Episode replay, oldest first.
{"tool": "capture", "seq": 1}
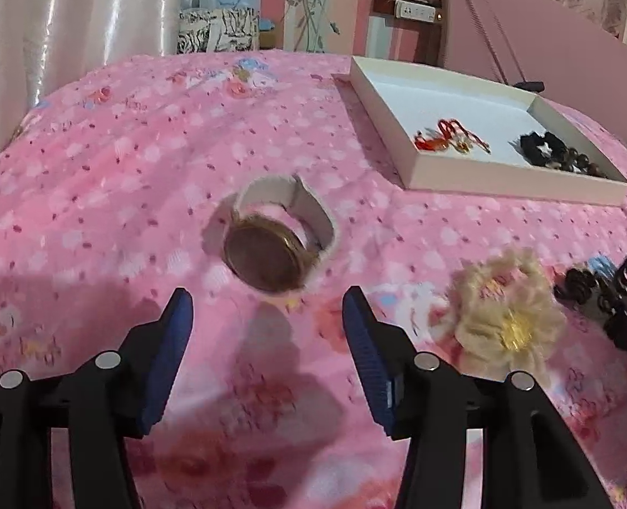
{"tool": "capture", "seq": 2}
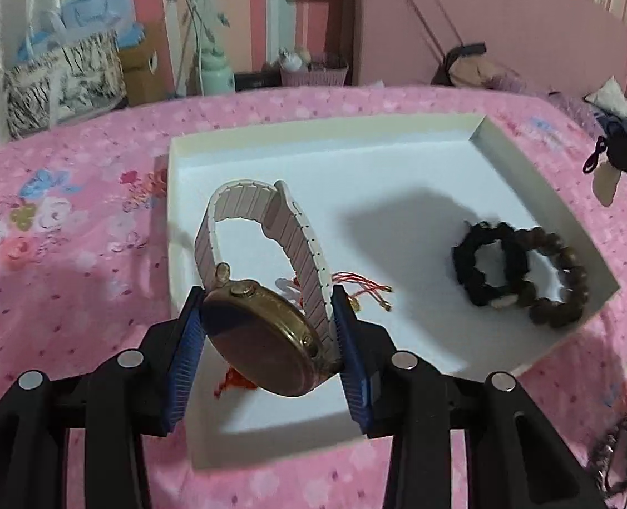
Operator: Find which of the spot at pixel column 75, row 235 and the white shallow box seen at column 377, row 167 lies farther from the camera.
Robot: The white shallow box seen at column 377, row 167.
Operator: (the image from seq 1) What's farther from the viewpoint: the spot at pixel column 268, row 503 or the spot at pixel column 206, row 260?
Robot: The spot at pixel column 206, row 260.
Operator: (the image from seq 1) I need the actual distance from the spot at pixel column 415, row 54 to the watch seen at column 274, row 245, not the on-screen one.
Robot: 121.4 centimetres.
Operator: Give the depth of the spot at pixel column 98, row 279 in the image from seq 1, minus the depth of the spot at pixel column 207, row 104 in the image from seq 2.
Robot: -17.7 centimetres.
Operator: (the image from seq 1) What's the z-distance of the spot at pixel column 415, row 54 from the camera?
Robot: 105.9 centimetres.
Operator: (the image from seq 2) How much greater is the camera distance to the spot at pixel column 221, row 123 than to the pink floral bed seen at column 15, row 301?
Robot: 14.2 centimetres.
